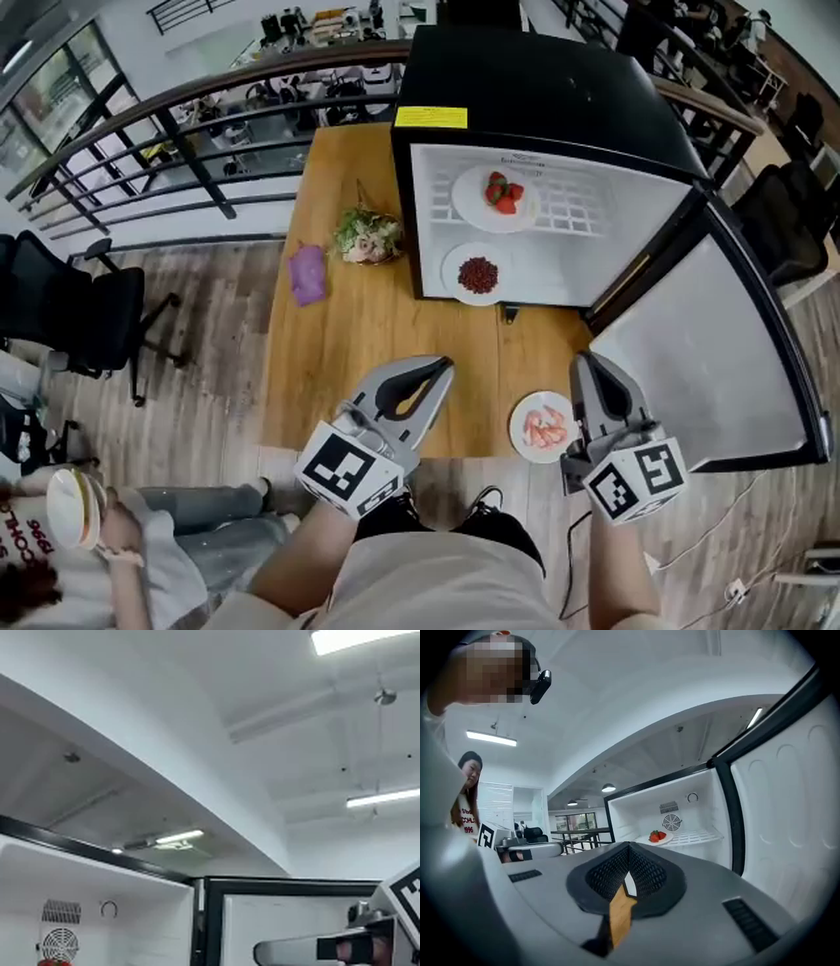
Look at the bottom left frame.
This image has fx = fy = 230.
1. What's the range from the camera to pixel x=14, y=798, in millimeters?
3284 millimeters
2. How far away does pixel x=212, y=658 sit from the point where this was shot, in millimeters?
2470 millimeters
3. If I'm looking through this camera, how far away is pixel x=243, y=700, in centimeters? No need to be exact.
292 centimeters
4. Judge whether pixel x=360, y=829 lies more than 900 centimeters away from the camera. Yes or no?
No
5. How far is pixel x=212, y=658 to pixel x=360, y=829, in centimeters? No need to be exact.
402 centimeters
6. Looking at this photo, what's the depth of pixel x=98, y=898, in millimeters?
475 millimeters
